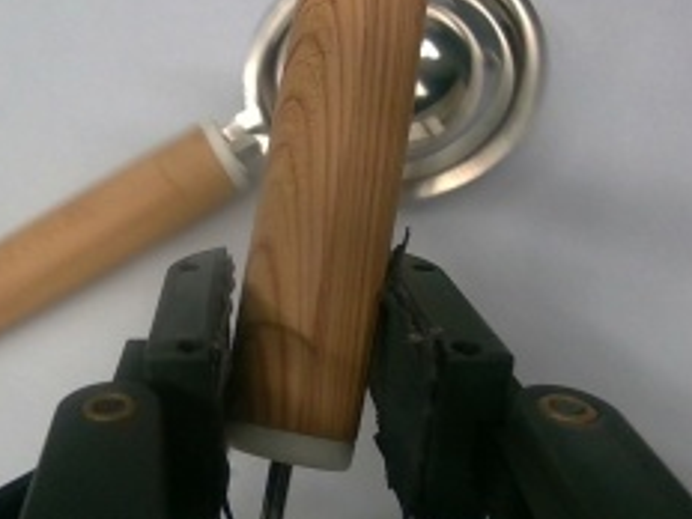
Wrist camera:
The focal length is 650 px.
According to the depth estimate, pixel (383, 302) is 9.9 cm from the camera.
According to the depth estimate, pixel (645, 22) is 18.2 cm from the camera.
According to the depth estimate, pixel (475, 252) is 16.5 cm from the camera.
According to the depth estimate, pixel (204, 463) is 7.8 cm from the camera.
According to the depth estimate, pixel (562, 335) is 15.7 cm from the camera.
